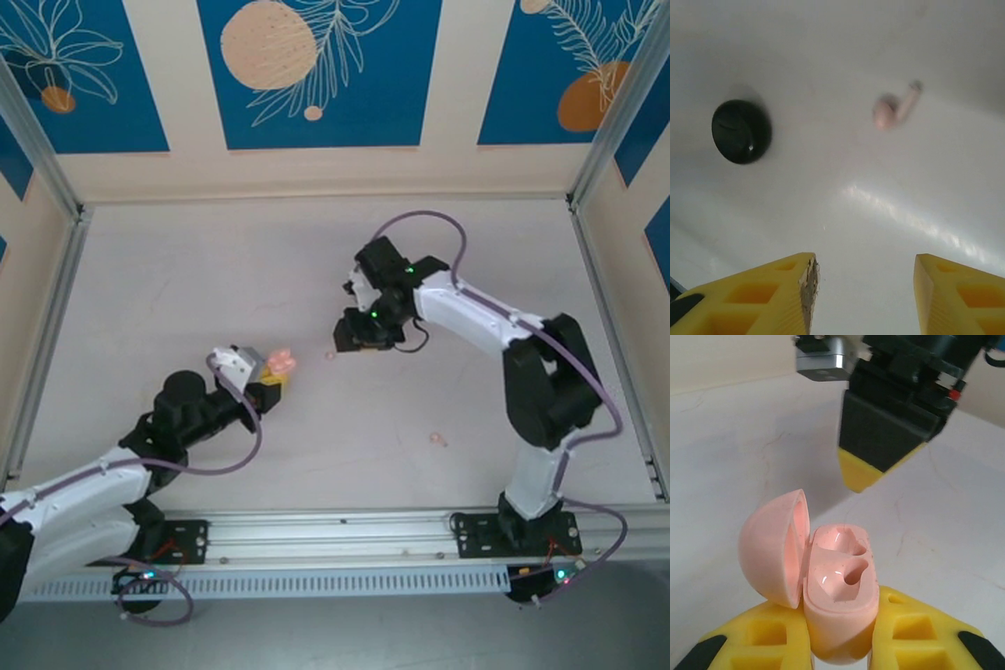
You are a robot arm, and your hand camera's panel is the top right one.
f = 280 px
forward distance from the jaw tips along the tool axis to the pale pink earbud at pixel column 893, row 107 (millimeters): 90
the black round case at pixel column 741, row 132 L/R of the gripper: left
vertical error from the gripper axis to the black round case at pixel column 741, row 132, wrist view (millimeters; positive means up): 7
